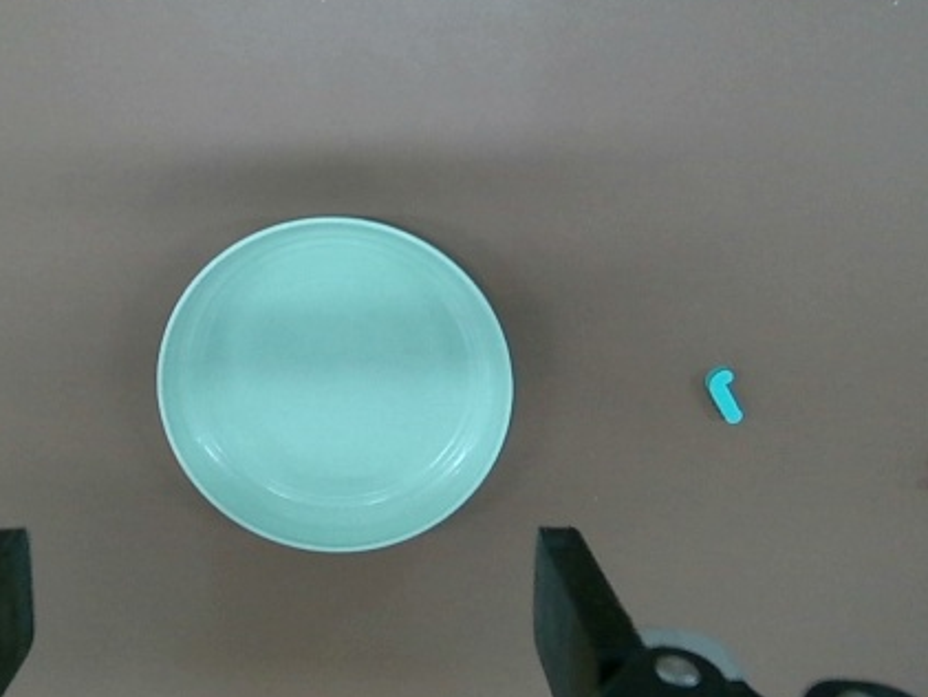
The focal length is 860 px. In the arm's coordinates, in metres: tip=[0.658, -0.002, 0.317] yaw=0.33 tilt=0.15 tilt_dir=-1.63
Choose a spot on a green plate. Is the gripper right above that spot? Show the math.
Green plate: pixel (336, 380)
Where the gripper would land: (352, 206)
Offset right in the picture ≈ -0.012 m
Offset up in the picture ≈ -0.102 m
Picture right, in the arm's axes = (cos(yaw), sin(yaw)) = (cos(0.33), sin(0.33)) = (0.946, 0.324)
Picture up, in the arm's axes = (-sin(yaw), cos(yaw)) = (-0.324, 0.946)
Move = offset right × picture right + offset up × picture up = -0.012 × (0.946, 0.324) + (-0.102) × (-0.324, 0.946) = (0.022, -0.100) m
New position = tip + move = (0.658, -0.002) + (0.022, -0.100) = (0.680, -0.102) m
Length of the move = √(0.022² + (-0.100)²) = 0.102 m
Lined up (within 0.02 m)? 0.102 ≥ 0.02, so no
